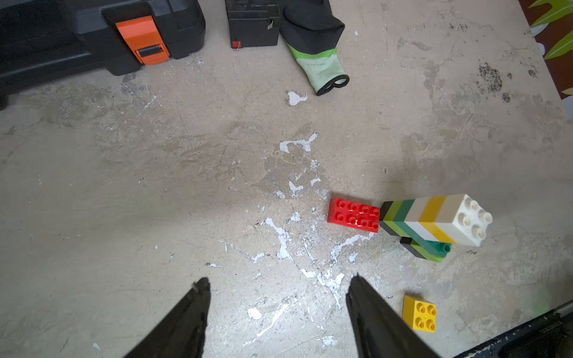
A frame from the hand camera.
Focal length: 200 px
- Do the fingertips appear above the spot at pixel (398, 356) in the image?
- Yes.
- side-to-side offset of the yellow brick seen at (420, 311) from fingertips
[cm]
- The horizontal offset in the image from the tool tip to the yellow brick seen at (420, 311) is 17.5 cm right.
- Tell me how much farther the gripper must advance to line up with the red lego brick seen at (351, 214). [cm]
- For the fingertips to be even with the red lego brick seen at (351, 214), the arm must advance 15.0 cm.
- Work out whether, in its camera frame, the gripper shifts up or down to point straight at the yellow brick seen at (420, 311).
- Per the wrist feed, pointing the jaws at the yellow brick seen at (420, 311) needs a move down.
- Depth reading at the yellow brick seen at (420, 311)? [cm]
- From the viewpoint of this photo, the yellow brick seen at (420, 311) is 25.6 cm away.
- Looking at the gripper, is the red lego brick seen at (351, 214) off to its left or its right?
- In the photo, the red lego brick seen at (351, 214) is found to the right of the gripper.
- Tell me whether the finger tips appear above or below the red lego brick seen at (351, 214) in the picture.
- In the picture, the finger tips are below the red lego brick seen at (351, 214).
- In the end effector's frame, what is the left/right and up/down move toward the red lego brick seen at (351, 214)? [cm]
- To center the red lego brick seen at (351, 214) on the tool axis, the gripper moves 8.8 cm right and 7.3 cm down.
